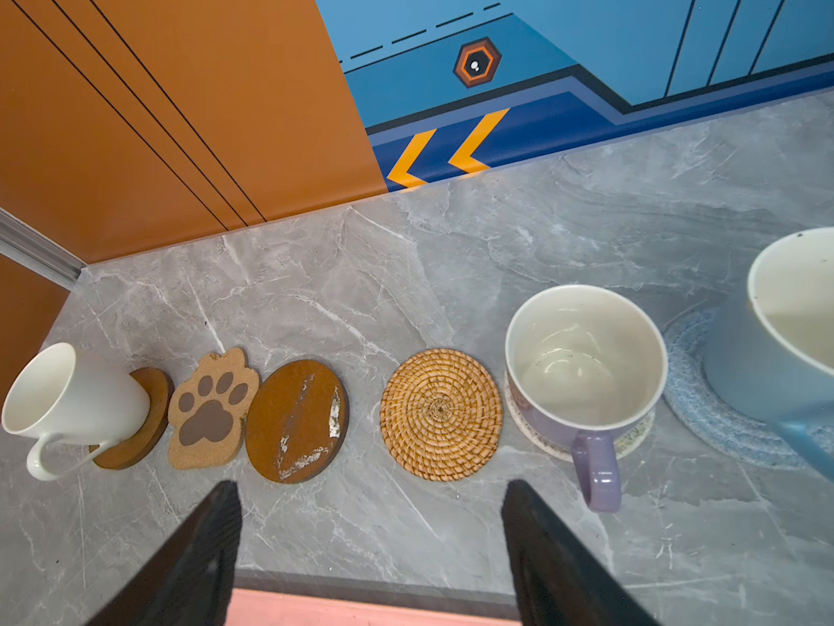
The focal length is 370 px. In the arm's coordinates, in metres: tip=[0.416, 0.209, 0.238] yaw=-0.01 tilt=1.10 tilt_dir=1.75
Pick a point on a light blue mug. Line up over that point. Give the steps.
Light blue mug: pixel (781, 344)
Going straight down, the gripper lands at: (478, 534)
Gap right in the picture ≈ 0.167 m
Gap up in the picture ≈ 0.066 m
Picture right, in the arm's axes = (cos(yaw), sin(yaw)) = (cos(-0.01), sin(-0.01)) = (1.000, -0.010)
Picture up, in the arm's axes = (-sin(yaw), cos(yaw)) = (0.010, 1.000)
Move = gap right × picture right + gap up × picture up = 0.167 × (1.000, -0.010) + 0.066 × (0.010, 1.000) = (0.168, 0.064) m
Goal = tip + move = (0.416, 0.209) + (0.168, 0.064) = (0.584, 0.273) m
Length of the move = √(0.168² + 0.064²) = 0.180 m
Lined up before moving (within 0.02 m)? 0.180 ≥ 0.02, so no
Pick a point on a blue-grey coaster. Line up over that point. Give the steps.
Blue-grey coaster: pixel (738, 434)
Going straight down, the gripper lands at: (478, 534)
Gap right in the picture ≈ 0.180 m
Gap up in the picture ≈ 0.049 m
Picture right, in the arm's axes = (cos(yaw), sin(yaw)) = (cos(-0.01), sin(-0.01)) = (1.000, -0.010)
Picture up, in the arm's axes = (-sin(yaw), cos(yaw)) = (0.010, 1.000)
Move = gap right × picture right + gap up × picture up = 0.180 × (1.000, -0.010) + 0.049 × (0.010, 1.000) = (0.180, 0.047) m
Goal = tip + move = (0.416, 0.209) + (0.180, 0.047) = (0.596, 0.256) m
Length of the move = √(0.180² + 0.047²) = 0.186 m
Lined up before moving (within 0.02 m)? 0.186 ≥ 0.02, so no
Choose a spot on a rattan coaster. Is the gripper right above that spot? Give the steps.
Rattan coaster: pixel (441, 401)
Going straight down, the gripper lands at: (478, 534)
Gap right in the picture ≈ -0.016 m
Gap up in the picture ≈ 0.094 m
Picture right, in the arm's axes = (cos(yaw), sin(yaw)) = (cos(-0.01), sin(-0.01)) = (1.000, -0.010)
Picture up, in the arm's axes = (-sin(yaw), cos(yaw)) = (0.010, 1.000)
Move = gap right × picture right + gap up × picture up = -0.016 × (1.000, -0.010) + 0.094 × (0.010, 1.000) = (-0.015, 0.094) m
Goal = tip + move = (0.416, 0.209) + (-0.015, 0.094) = (0.401, 0.303) m
Length of the move = √((-0.015)² + 0.094²) = 0.095 m
Lined up (within 0.02 m)? 0.095 ≥ 0.02, so no
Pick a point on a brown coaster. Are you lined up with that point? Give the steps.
Brown coaster: pixel (300, 407)
Going straight down, the gripper lands at: (478, 534)
Gap right in the picture ≈ -0.153 m
Gap up in the picture ≈ 0.101 m
Picture right, in the arm's axes = (cos(yaw), sin(yaw)) = (cos(-0.01), sin(-0.01)) = (1.000, -0.010)
Picture up, in the arm's axes = (-sin(yaw), cos(yaw)) = (0.010, 1.000)
Move = gap right × picture right + gap up × picture up = -0.153 × (1.000, -0.010) + 0.101 × (0.010, 1.000) = (-0.152, 0.103) m
Goal = tip + move = (0.416, 0.209) + (-0.152, 0.103) = (0.264, 0.312) m
Length of the move = √((-0.152)² + 0.103²) = 0.184 m
Lined up (within 0.02 m)? 0.184 ≥ 0.02, so no
